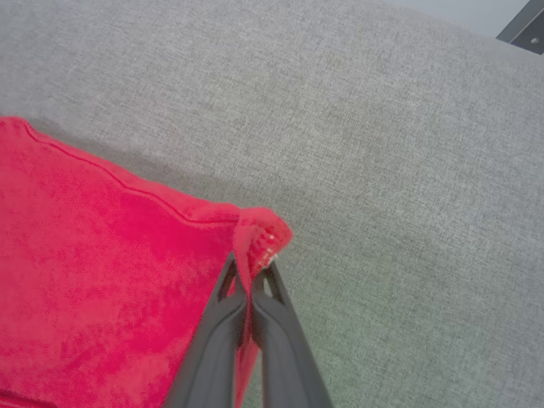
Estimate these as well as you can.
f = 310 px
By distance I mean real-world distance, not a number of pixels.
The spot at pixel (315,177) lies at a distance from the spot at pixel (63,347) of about 0.155 meters.
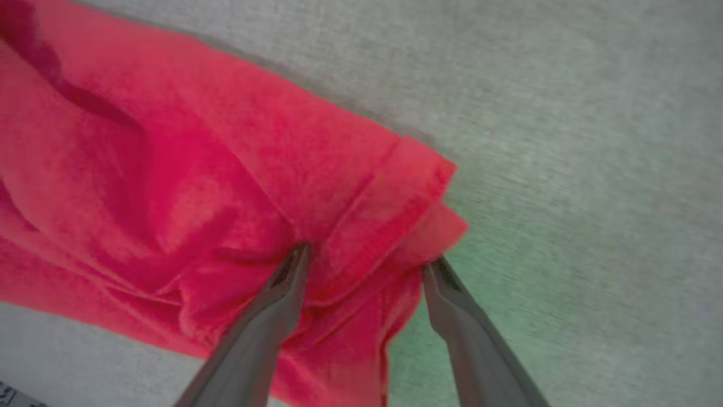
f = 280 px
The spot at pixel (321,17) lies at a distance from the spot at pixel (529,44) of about 0.073 meters.
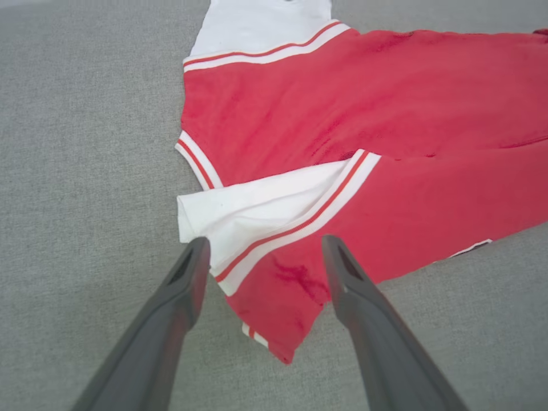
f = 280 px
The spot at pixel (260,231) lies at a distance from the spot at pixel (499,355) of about 0.203 meters.
